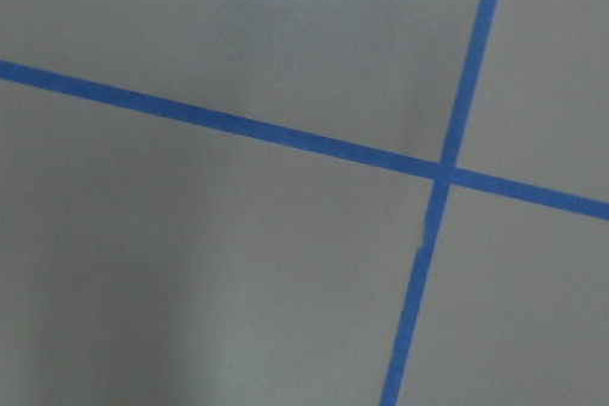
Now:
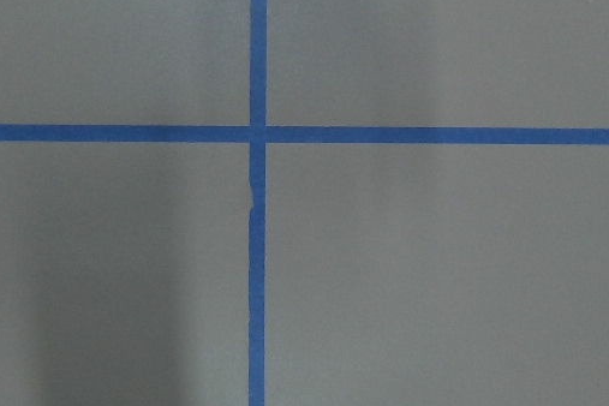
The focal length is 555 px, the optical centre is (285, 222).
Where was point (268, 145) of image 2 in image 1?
[451, 187]
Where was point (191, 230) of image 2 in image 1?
[354, 256]
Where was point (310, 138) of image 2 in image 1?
[495, 189]
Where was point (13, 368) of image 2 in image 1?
[141, 359]
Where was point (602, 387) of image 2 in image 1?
out of view
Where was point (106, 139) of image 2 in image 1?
[289, 143]
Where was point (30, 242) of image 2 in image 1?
[187, 232]
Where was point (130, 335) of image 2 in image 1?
[267, 351]
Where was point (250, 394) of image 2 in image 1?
out of view
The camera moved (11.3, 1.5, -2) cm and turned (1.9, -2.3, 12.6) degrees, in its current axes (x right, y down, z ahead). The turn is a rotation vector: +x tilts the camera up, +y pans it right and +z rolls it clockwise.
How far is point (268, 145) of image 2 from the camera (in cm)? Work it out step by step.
Match in image 1: (451, 187)
Lens distortion: small
Corrected for the turn = (451, 187) rotated by (-1.9, 2.3, -12.6) degrees = (465, 167)
Disparity in x = 465 - 268 = 197 px
Pixels from centre = 465 - 285 = 180 px
Depth = (focal length * move right - pixels from centre * move ahead) / disparity = (555 * 11.3 - 180 * (-2)) / 197 = (6271.5 - (-360)) / 197 = 6631.5 / 197 = 33.7 cm
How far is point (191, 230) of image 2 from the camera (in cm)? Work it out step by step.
Match in image 1: (354, 256)
Lens distortion: small
Corrected for the turn = (354, 256) rotated by (-1.9, 2.3, -12.6) degrees = (385, 256)
Disparity in x = 385 - 191 = 194 px
Pixels from centre = 385 - 285 = 100 px
Depth = (focal length * move right - pixels from centre * move ahead) / disparity = (555 * 11.3 - 100 * (-2)) / 194 = (6271.5 - (-200)) / 194 = 6471.5 / 194 = 33.4 cm
